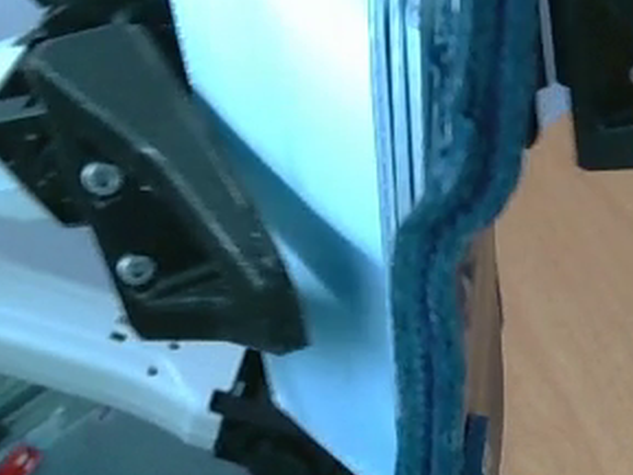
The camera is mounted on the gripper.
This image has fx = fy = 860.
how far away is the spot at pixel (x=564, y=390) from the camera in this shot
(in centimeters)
About 52.8 cm.
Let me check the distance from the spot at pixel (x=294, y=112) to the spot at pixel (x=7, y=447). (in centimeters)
Just about 85.6 cm.
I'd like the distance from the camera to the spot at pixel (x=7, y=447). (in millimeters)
The spot at pixel (x=7, y=447) sits about 905 mm away.
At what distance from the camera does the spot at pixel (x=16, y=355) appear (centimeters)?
Roughly 47.6 cm from the viewpoint.
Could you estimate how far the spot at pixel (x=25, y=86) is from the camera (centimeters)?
About 34.1 cm.
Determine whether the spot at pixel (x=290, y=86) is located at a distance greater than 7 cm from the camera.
yep
